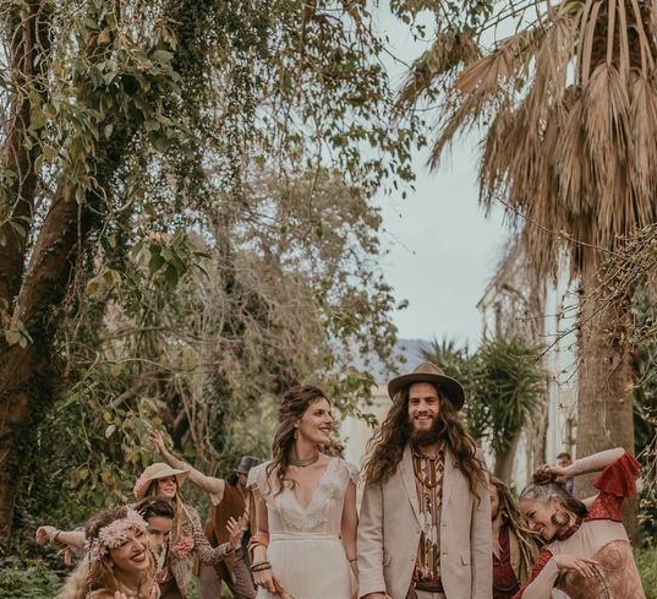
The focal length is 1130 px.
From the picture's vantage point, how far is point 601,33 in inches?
437

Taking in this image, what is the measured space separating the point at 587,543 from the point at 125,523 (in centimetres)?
227

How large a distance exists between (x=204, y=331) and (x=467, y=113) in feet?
23.2

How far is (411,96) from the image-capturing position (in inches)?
470

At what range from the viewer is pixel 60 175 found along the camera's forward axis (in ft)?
27.2

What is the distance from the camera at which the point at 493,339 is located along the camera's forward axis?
2128cm

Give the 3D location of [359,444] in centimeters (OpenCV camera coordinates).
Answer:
(159, 748, 5863)

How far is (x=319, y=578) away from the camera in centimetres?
597

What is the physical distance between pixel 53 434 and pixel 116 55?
4141 mm

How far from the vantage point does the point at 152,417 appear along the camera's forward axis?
342 inches

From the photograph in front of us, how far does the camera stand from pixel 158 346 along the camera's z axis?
15.9 meters

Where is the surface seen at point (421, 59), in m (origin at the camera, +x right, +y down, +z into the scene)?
(0.90, -2.32, 10.90)

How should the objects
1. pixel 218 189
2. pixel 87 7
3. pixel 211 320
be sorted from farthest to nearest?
pixel 211 320, pixel 218 189, pixel 87 7

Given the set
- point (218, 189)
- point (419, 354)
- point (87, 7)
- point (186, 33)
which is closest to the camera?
point (87, 7)

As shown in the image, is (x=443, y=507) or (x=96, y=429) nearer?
(x=443, y=507)

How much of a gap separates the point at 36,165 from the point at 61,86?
2.78 feet

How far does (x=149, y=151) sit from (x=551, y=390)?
1710 centimetres

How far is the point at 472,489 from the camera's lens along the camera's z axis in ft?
20.4

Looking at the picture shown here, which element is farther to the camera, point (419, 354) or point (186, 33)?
point (419, 354)

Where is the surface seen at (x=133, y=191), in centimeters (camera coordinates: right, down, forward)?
(-131, -73, 768)

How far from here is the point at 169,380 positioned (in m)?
15.1

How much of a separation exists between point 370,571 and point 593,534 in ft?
4.01

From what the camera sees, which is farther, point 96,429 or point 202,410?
point 202,410
